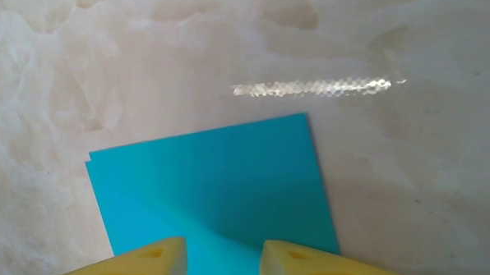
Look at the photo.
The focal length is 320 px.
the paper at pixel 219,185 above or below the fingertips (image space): above
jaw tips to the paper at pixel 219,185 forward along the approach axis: 0.011 meters
